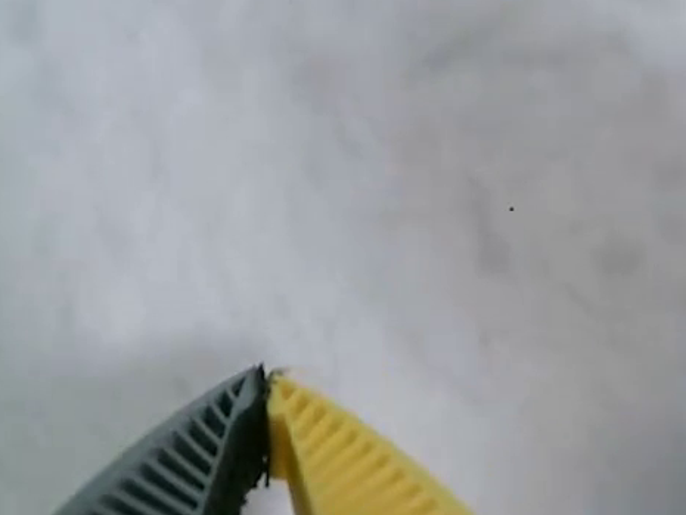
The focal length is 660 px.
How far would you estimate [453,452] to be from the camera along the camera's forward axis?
137mm

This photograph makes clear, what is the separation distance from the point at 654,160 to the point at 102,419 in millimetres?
130

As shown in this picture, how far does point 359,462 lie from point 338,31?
98mm

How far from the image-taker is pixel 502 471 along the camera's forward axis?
0.136 m

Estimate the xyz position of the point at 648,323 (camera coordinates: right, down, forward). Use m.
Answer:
(0.063, 0.014, 0.141)

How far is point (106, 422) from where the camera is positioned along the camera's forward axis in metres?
0.140

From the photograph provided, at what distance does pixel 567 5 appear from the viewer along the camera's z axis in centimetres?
15.3

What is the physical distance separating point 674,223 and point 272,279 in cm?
8.6

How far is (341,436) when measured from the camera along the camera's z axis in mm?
105

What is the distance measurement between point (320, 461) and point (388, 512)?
0.048 feet

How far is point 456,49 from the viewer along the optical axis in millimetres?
152

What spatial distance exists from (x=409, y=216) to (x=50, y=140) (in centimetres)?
8.3

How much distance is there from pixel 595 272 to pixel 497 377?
0.030 meters

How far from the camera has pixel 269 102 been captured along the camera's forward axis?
151 mm

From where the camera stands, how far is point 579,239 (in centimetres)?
14.4

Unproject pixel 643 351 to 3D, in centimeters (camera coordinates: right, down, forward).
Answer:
(6.2, 1.9, 14.0)

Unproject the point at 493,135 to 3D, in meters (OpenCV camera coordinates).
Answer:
(0.033, -0.027, 0.148)

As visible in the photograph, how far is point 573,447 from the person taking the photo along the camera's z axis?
13.7cm
